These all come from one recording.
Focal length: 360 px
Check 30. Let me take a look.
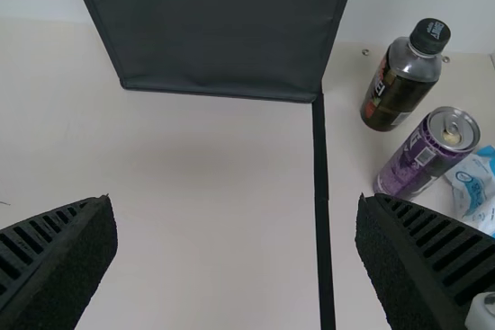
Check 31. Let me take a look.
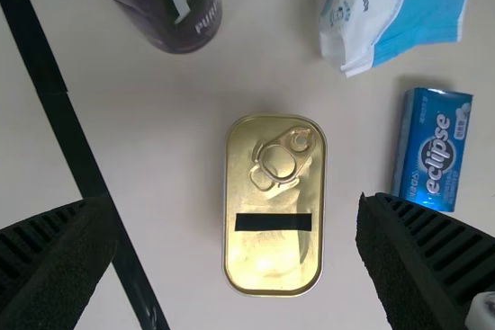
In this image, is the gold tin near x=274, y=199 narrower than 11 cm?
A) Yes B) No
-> A) Yes
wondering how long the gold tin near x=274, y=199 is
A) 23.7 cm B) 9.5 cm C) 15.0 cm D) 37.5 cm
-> B) 9.5 cm
